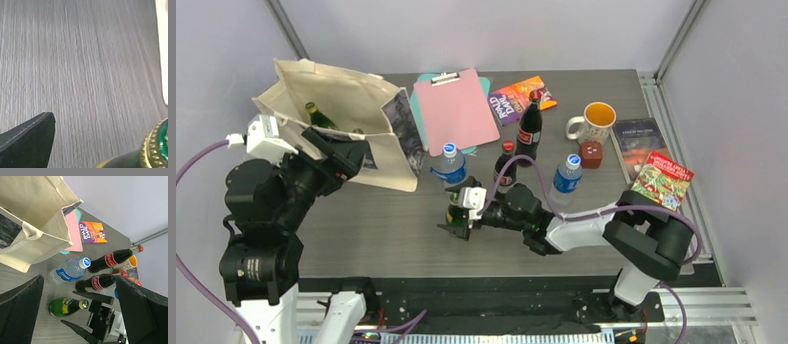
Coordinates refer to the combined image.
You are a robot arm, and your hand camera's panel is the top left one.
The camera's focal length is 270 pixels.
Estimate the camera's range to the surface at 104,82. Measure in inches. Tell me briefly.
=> The depth of the surface at 104,82 is 13.5 inches.
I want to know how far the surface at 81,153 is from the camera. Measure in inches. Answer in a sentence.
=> Looking through the camera, the surface at 81,153 is about 11.0 inches away.
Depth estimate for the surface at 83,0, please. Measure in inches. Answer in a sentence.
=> Along the camera's viewing axis, the surface at 83,0 is 17.2 inches out.
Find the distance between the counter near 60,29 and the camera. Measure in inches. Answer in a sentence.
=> From the lens, the counter near 60,29 is about 15.2 inches away.
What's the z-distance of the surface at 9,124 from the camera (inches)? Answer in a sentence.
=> From the viewpoint of this photo, the surface at 9,124 is 11.4 inches away.
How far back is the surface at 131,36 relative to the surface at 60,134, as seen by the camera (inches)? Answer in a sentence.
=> Relative to the camera, the surface at 131,36 is deeper than the surface at 60,134 by 4.5 inches.
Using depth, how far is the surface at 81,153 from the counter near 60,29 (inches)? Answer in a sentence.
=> The Euclidean distance from the surface at 81,153 to the counter near 60,29 measures 7.3 inches.
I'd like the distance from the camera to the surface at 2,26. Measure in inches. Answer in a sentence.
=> The camera sees the surface at 2,26 at a depth of 14.7 inches.
